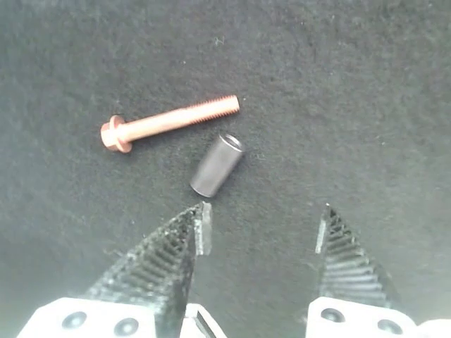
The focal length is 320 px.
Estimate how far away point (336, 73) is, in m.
0.163
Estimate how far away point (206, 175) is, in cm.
17.2
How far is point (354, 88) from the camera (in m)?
0.165
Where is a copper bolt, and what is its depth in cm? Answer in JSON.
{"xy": [170, 122], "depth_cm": 16.7}
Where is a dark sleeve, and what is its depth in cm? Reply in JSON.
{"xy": [217, 165], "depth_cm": 16.9}
